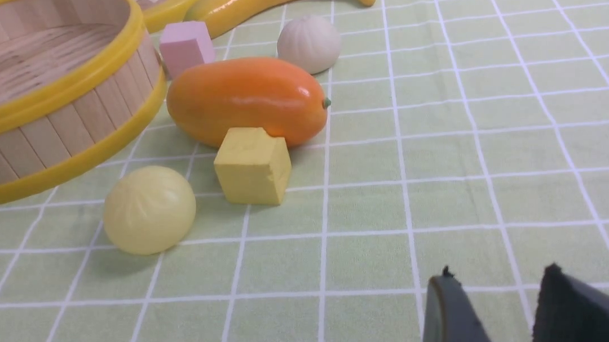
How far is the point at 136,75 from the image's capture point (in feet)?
1.248

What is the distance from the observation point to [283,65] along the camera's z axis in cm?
32.2

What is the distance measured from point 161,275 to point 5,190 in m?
0.146

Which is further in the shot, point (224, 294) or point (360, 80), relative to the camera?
point (360, 80)

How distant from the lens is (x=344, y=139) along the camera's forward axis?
0.350 metres

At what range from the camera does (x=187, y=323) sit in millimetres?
260

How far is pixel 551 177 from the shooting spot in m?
0.288

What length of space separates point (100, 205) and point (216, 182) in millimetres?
80

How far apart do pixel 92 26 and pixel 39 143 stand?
18.8 cm

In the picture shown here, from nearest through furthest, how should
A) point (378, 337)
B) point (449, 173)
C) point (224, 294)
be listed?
point (378, 337) < point (224, 294) < point (449, 173)

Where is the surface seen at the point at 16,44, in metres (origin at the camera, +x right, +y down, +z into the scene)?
(-0.271, -0.119, 0.485)

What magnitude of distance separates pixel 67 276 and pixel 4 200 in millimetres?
101

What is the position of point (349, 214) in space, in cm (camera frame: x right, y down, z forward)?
(2.6, 2.5, 29.7)

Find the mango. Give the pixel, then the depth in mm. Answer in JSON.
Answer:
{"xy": [249, 99], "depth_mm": 313}

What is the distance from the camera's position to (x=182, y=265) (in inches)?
11.40

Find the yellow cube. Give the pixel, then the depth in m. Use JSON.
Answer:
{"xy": [251, 164], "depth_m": 0.293}

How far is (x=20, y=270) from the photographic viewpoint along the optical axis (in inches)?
12.13

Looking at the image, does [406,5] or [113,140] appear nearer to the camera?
[113,140]

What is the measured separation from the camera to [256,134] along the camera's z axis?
31.2cm
